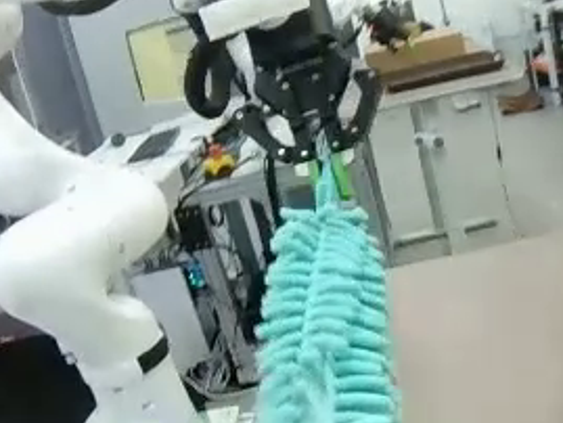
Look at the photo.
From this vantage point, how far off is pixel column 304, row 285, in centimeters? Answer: I'd estimate 43.3cm.
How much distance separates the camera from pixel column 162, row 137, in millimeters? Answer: Around 3176mm.
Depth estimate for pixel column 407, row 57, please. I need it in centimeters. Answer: 238.1cm or so.
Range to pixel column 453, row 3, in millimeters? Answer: Depth: 5851mm.
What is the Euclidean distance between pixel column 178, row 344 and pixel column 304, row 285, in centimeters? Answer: Roughly 227.2cm.
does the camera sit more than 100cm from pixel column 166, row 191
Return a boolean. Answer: true
